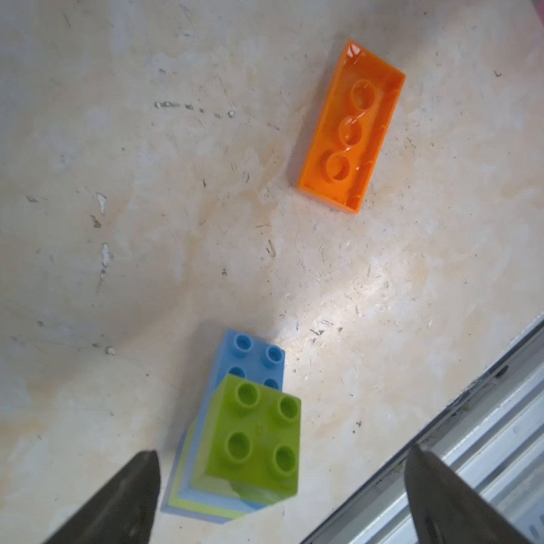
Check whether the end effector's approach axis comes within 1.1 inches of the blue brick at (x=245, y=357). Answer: Yep.
